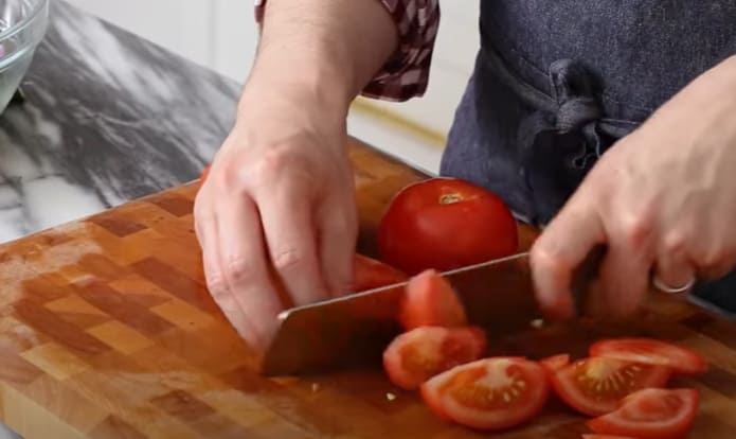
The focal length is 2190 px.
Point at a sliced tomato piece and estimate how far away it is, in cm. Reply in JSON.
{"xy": [488, 392], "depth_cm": 115.7}
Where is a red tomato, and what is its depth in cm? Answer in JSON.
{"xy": [445, 226], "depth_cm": 124.0}
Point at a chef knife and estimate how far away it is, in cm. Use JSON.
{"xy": [381, 310], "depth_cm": 118.4}
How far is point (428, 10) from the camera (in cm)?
134.3
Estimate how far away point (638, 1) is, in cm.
126.8
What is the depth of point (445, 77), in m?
1.77
